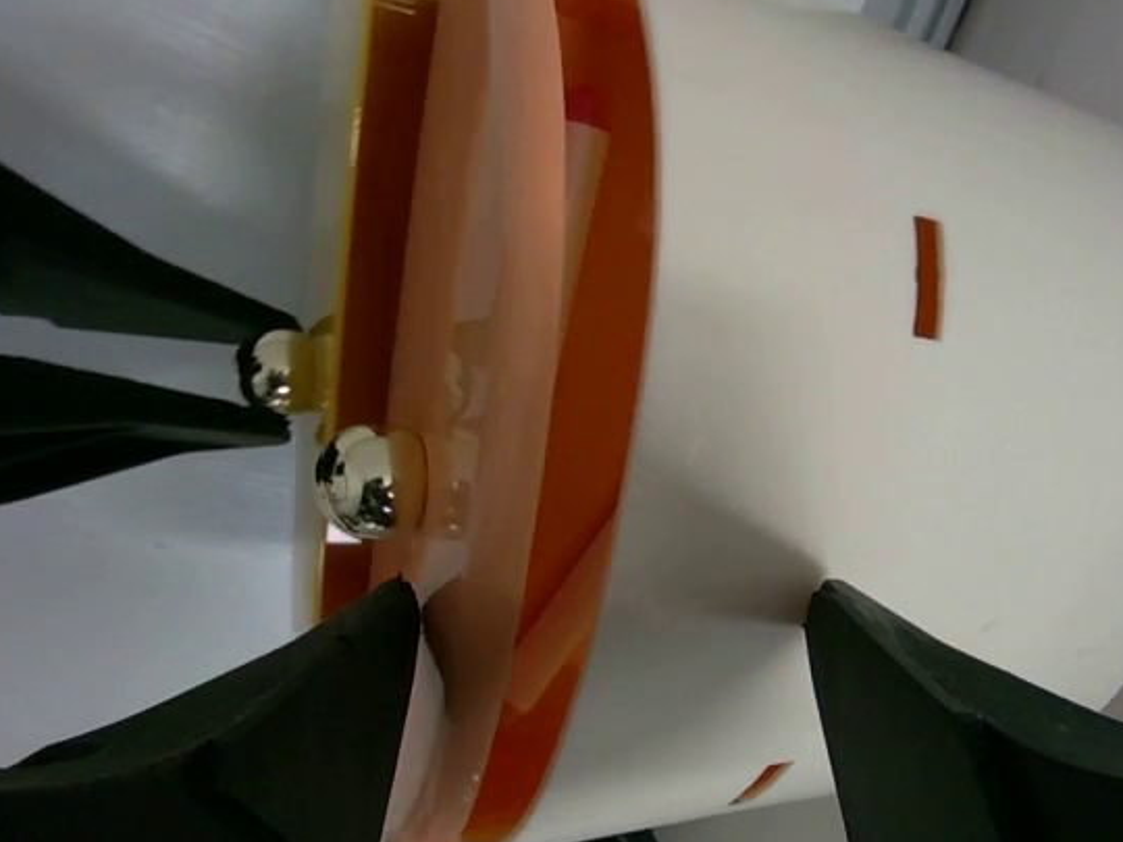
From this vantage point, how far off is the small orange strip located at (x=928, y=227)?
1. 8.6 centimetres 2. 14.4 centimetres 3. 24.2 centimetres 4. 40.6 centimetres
2.
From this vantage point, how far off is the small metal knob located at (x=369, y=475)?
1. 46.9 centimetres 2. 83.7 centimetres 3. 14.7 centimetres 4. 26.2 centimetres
3.
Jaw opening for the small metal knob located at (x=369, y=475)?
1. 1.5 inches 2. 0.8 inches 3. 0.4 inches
2.
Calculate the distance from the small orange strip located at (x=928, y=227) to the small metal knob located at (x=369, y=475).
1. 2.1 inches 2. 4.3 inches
2.
